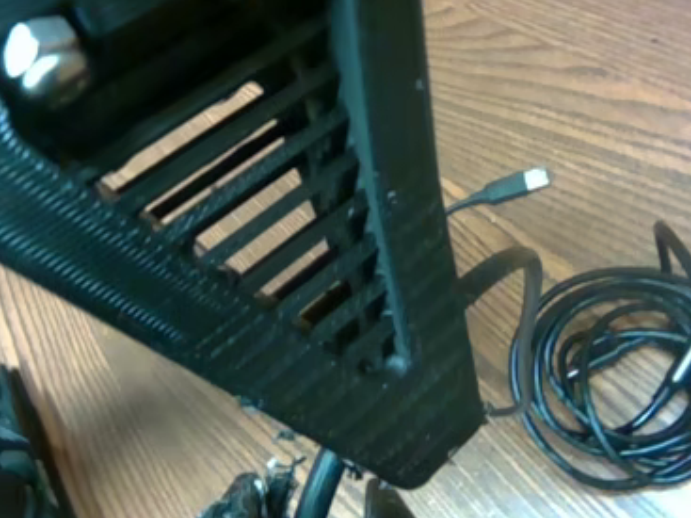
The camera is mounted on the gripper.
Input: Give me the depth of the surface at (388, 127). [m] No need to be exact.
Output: 0.07m
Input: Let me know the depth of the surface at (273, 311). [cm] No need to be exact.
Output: 7cm
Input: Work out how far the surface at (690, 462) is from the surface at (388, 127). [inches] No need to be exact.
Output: 11in
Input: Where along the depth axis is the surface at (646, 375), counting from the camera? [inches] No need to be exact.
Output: 12in
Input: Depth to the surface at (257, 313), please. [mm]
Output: 64mm
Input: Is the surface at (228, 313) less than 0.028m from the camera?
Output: no
